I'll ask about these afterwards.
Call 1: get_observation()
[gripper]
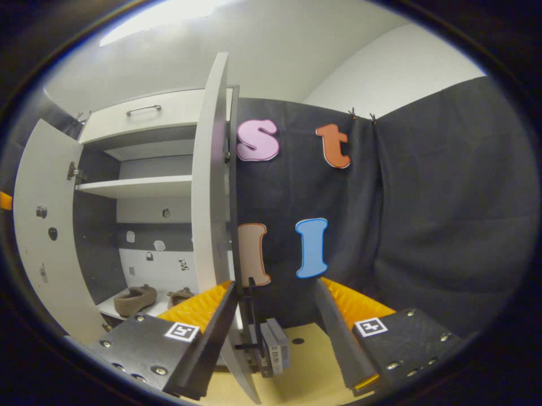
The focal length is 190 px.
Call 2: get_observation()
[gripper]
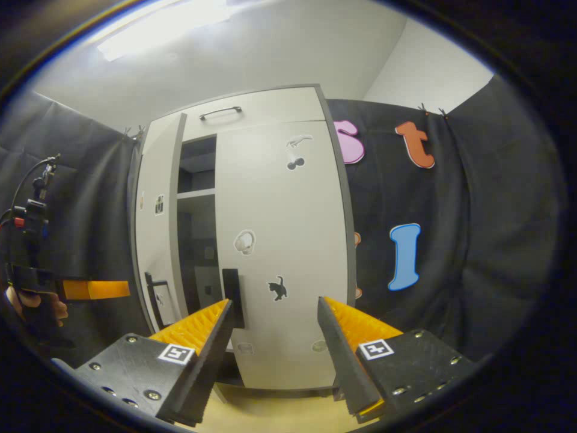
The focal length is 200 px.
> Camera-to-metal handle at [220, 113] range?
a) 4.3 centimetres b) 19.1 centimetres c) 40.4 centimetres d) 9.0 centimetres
c
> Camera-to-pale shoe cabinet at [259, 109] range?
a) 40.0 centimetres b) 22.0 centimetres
a
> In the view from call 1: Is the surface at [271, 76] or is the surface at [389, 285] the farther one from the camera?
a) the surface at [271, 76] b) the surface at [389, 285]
a
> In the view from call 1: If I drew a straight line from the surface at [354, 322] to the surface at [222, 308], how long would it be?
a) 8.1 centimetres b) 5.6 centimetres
a
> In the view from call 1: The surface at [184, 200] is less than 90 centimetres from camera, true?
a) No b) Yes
b
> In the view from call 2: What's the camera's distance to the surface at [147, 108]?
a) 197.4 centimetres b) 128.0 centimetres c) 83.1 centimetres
b
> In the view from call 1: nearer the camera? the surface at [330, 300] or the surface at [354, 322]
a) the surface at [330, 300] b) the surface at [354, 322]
b
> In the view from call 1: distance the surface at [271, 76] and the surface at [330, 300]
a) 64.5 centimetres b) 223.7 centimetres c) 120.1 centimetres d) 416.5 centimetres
b
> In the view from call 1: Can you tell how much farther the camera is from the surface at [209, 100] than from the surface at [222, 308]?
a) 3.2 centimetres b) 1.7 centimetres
a
